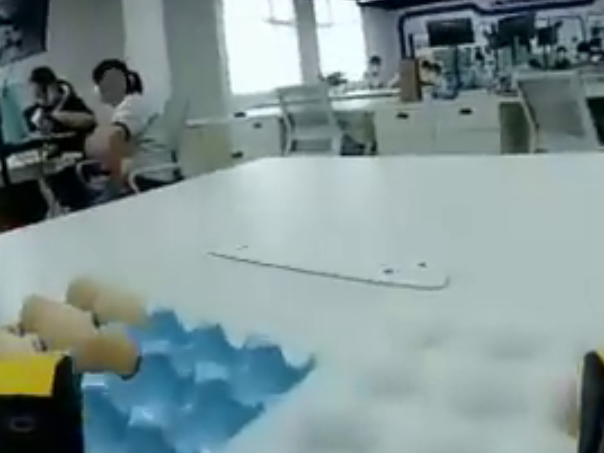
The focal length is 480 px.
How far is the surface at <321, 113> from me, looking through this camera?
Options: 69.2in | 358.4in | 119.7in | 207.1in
119.7in

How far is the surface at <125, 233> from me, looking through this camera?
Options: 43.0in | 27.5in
27.5in

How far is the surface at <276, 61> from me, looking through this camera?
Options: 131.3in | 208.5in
208.5in

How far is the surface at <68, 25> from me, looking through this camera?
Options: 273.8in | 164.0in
164.0in

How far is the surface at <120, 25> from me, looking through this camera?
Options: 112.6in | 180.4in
180.4in

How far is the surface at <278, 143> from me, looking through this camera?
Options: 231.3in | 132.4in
132.4in

